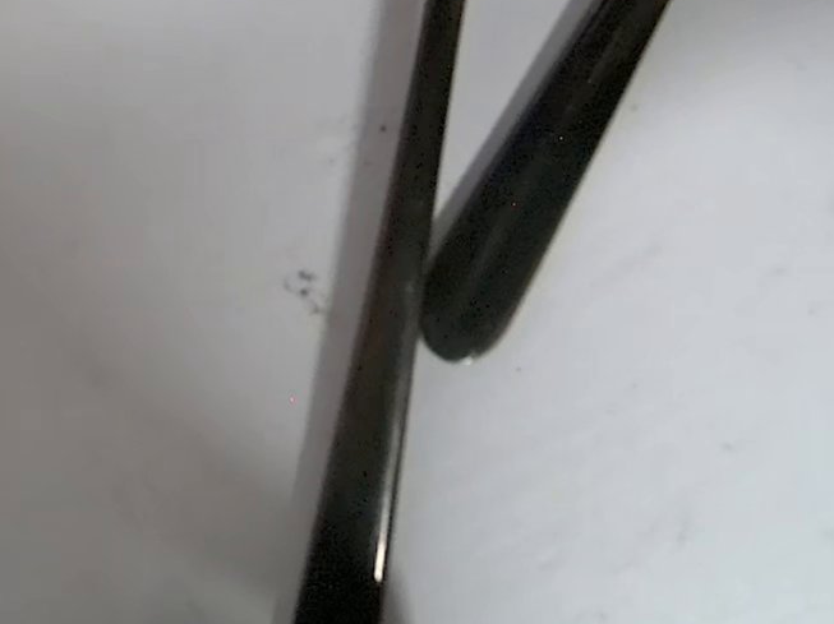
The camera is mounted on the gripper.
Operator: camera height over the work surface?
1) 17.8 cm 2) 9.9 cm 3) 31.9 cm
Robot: 2)
